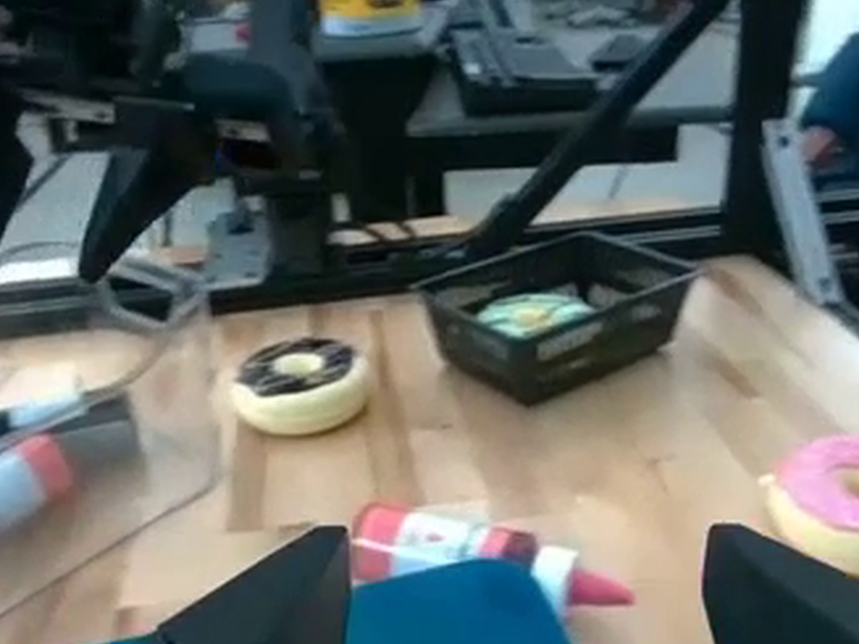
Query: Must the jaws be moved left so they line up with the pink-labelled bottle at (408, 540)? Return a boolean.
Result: True
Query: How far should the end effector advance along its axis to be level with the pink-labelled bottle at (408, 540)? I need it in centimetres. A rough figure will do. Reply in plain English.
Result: Projected onto the approach axis, the distance from the fingertips to the pink-labelled bottle at (408, 540) comes to 22 centimetres.
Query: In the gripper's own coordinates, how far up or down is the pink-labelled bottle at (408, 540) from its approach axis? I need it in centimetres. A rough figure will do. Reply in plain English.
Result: The TCP, moving up or down in the end effector's frame to center on the pink-labelled bottle at (408, 540), needs to go 12 centimetres down.
